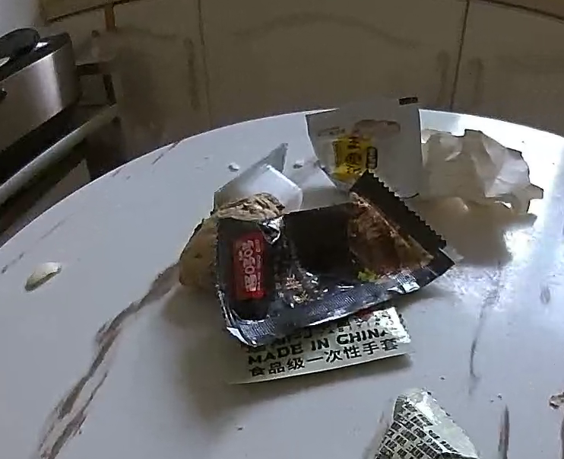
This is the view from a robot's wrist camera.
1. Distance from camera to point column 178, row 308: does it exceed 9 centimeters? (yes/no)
Yes.
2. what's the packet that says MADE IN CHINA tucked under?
It's partly under the torn black food wrapper.
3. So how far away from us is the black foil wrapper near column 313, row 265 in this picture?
19 centimeters.
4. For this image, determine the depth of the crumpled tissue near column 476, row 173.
24 centimeters.
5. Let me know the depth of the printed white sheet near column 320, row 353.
17 centimeters.
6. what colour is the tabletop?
white with brown veins
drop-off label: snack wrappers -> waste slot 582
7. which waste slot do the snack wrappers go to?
Snack wrappers go to waste slot 582.
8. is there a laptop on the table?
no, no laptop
